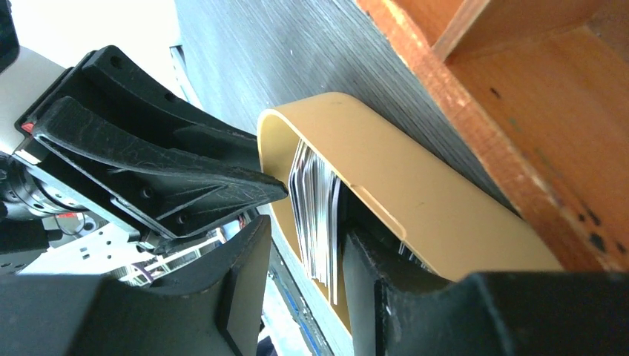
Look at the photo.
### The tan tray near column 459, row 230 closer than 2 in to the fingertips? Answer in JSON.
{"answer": false}

